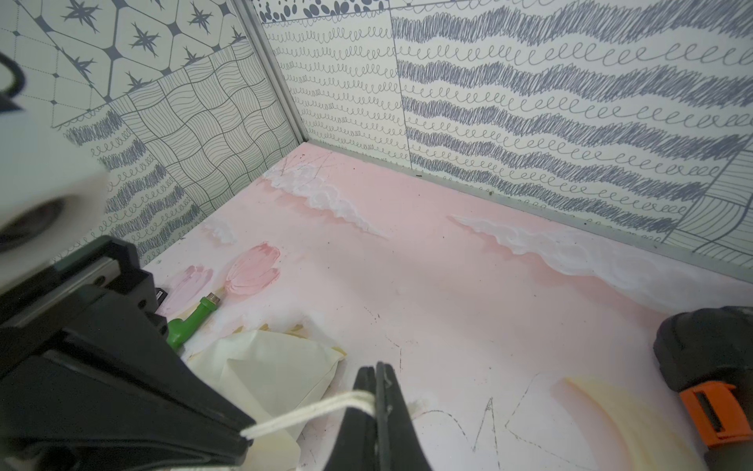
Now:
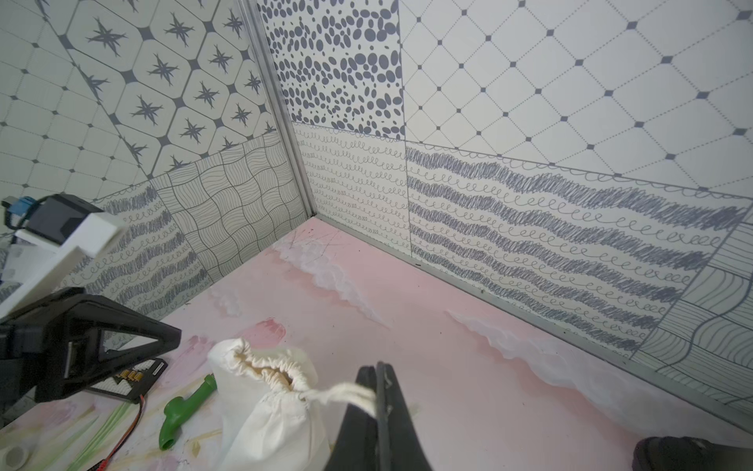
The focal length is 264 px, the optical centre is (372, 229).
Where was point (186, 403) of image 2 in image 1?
[185, 324]
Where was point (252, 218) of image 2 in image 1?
[237, 148]
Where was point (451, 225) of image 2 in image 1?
[452, 116]
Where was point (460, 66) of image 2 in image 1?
out of view
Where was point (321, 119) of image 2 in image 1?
[292, 9]
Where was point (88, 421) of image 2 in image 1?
hidden
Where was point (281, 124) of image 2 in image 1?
[251, 29]
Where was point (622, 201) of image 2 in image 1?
[680, 16]
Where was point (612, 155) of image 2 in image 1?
out of view
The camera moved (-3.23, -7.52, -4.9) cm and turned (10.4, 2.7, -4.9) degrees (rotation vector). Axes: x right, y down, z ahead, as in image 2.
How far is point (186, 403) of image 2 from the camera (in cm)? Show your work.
Same point in image 1: (185, 324)
Lens distortion: small, but non-square pixels can throw off triangulation
Depth by eye: about 42.1 cm
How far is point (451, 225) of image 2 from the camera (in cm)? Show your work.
Same point in image 1: (452, 116)
Lens distortion: small, but non-square pixels can throw off triangulation
Depth by eye: about 52.4 cm
